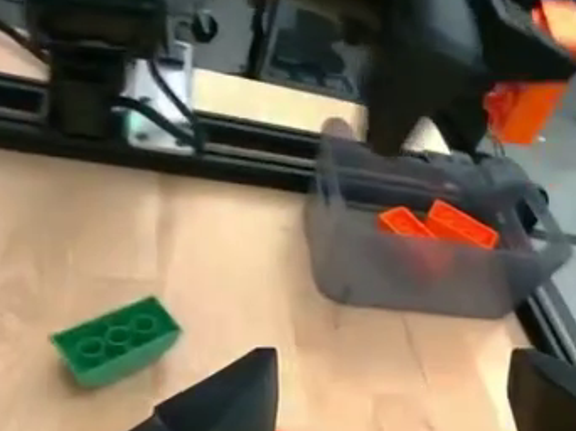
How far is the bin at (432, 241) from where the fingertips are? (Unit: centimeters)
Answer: Roughly 27.9 cm
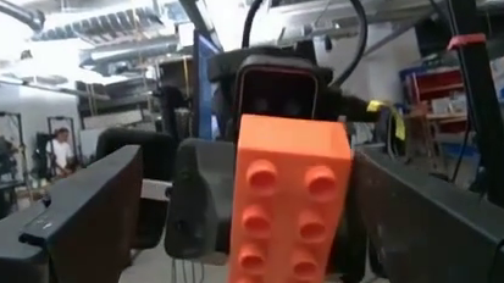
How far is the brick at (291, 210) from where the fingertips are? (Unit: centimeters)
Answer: Roughly 1.9 cm
